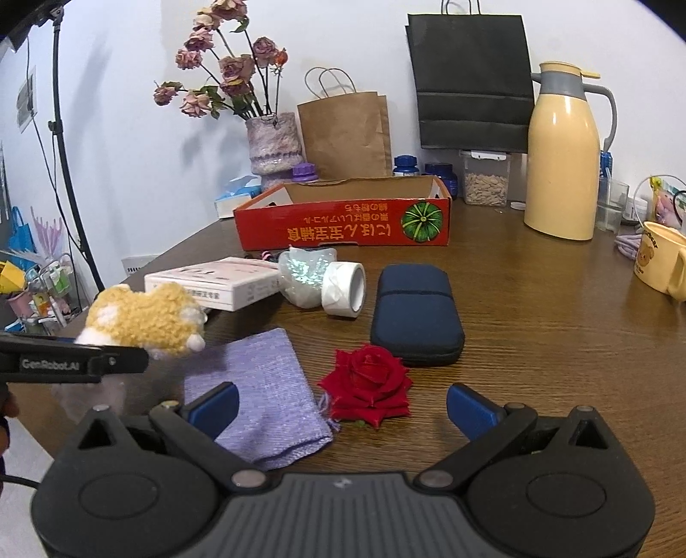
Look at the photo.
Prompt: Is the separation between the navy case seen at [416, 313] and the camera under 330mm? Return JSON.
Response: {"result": true}

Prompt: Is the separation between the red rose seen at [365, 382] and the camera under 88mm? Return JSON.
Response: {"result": false}

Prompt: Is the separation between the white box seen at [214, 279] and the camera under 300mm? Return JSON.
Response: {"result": true}

